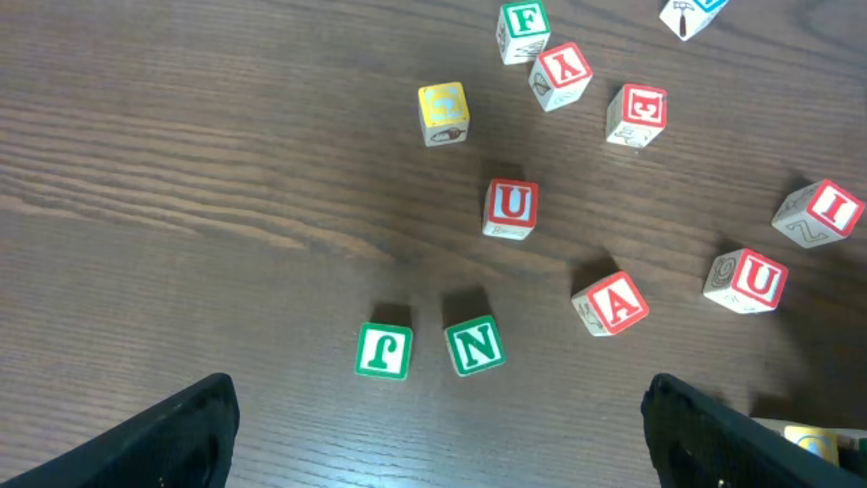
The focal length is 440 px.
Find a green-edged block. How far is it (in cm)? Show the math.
Pixel: (477, 351)
Endpoints: (467, 321), (483, 370)
Size in the image = √((483 − 467)² + (370 − 321)²) = 52 px
True size ≈ 2.9 cm
Depth = focal length × true size ÷ size in the image = 440 × 2.9 ÷ 52 = 24.5 cm
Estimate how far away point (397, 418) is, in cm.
27.6
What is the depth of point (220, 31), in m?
0.340
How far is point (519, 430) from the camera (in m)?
0.276
